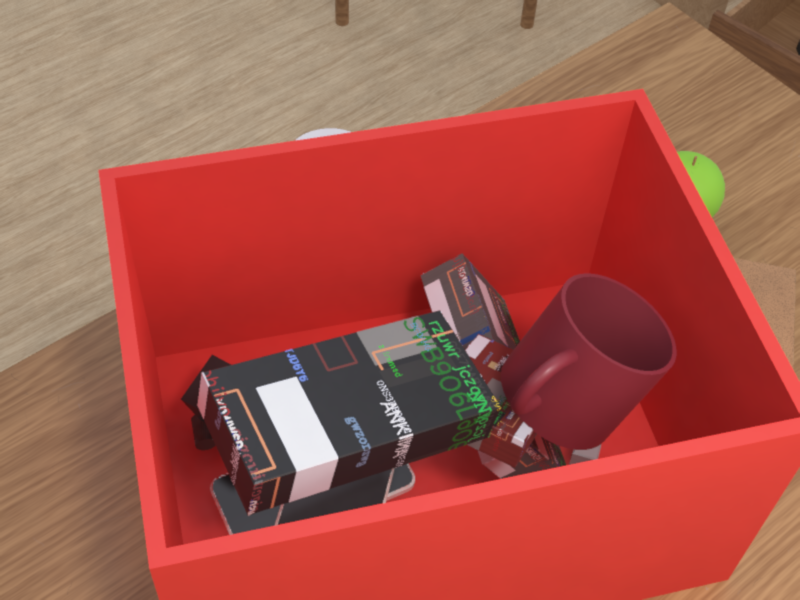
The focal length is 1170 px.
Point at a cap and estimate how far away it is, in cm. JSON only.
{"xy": [201, 434], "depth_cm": 91.1}
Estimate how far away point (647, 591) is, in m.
0.851
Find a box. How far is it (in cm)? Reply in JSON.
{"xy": [344, 409], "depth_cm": 72.5}
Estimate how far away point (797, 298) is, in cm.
103.8
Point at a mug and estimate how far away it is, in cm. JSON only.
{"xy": [579, 369], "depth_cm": 74.9}
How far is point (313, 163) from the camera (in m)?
0.835
